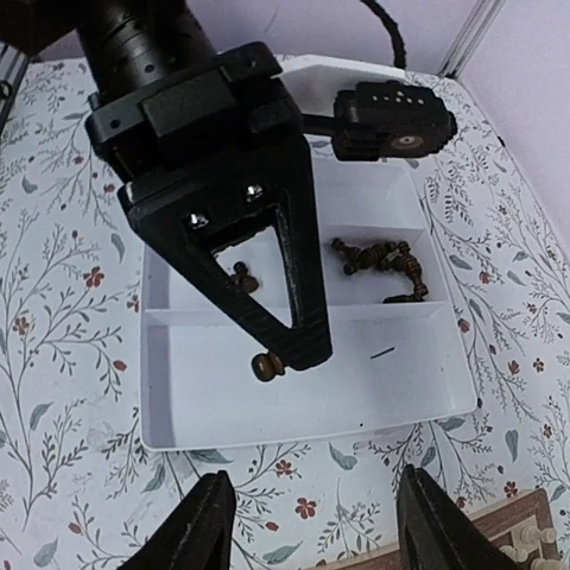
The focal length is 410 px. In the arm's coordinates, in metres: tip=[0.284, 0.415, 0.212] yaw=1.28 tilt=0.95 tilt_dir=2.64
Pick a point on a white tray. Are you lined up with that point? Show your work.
White tray: pixel (204, 400)
Going straight down, the gripper lands at: (236, 481)
Error right in the image ~ -0.025 m
Error up in the image ~ 0.060 m
Image right, in the arm's axes = (cos(yaw), sin(yaw)) = (cos(1.28), sin(1.28)) = (0.287, 0.958)
Image up, in the arm's axes = (-sin(yaw), cos(yaw)) = (-0.958, 0.287)
Move = error right * image right + error up * image up = -0.025 * (0.287, 0.958) + 0.060 * (-0.958, 0.287) = (-0.065, -0.007) m
New position = tip + move = (0.284, 0.415) + (-0.065, -0.007) = (0.219, 0.408) m
Distance to move = sqrt((-0.065)**2 + (-0.007)**2) = 0.065 m
Lined up (within 0.02 m)? 0.065 >= 0.02, so no
